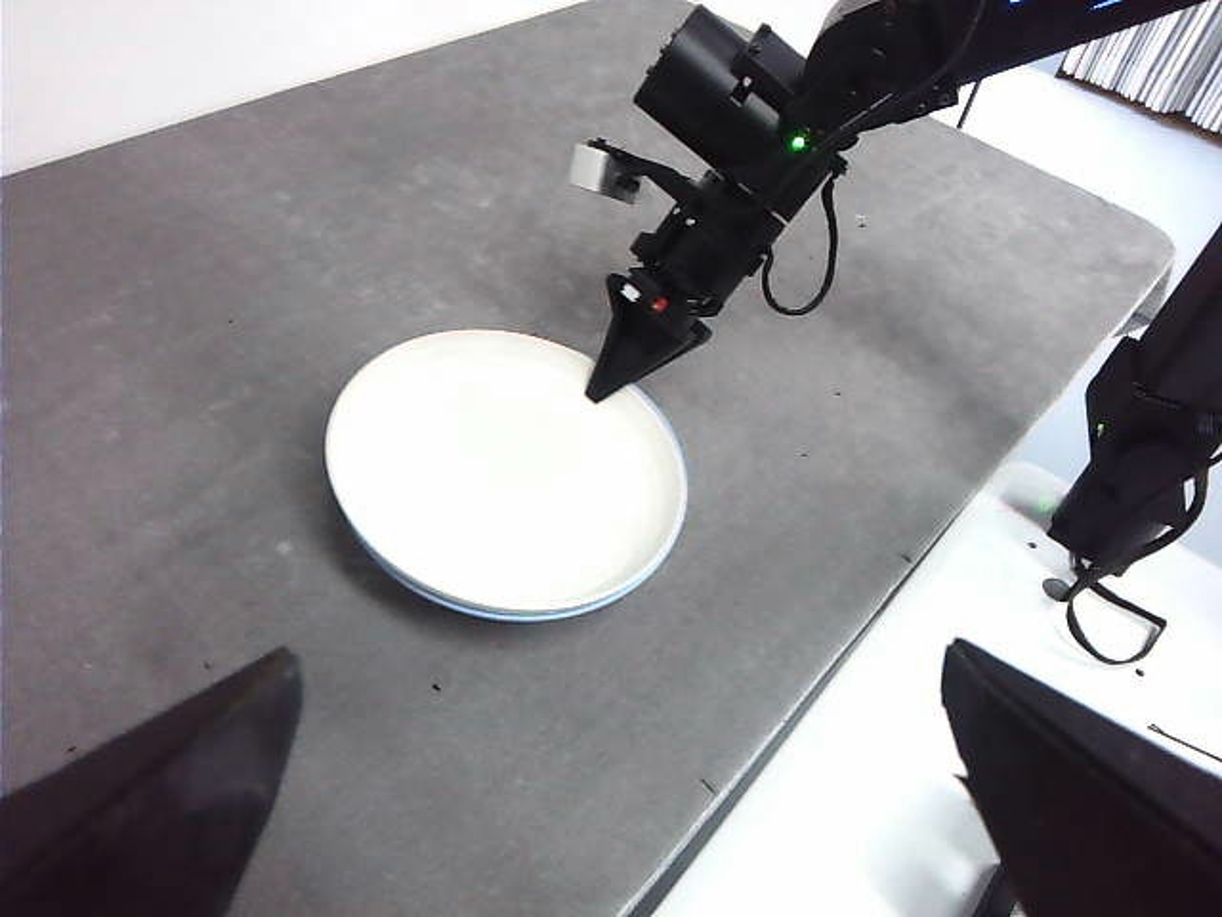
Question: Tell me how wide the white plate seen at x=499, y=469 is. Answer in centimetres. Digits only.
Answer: 22.2

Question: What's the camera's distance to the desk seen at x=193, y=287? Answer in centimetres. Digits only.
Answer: 68.3

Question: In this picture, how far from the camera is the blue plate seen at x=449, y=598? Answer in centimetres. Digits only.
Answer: 48.0

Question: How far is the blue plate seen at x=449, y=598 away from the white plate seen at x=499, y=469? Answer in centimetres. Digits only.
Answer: 10.3

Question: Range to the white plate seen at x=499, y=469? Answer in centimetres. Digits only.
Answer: 55.2

